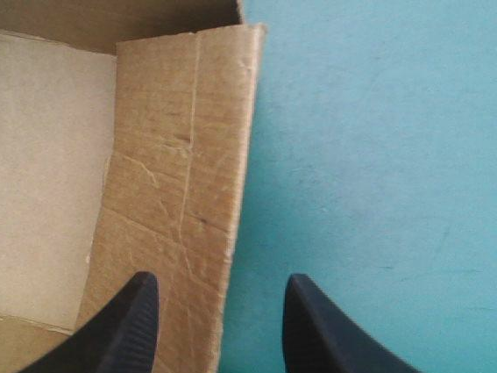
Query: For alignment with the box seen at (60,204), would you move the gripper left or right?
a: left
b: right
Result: a
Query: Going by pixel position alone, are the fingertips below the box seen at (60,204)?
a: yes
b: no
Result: a
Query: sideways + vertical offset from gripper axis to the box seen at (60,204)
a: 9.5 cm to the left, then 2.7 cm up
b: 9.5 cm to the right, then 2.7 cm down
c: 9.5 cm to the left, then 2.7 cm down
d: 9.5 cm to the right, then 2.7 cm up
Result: c
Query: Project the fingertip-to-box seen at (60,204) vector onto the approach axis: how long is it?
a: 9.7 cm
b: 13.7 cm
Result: b
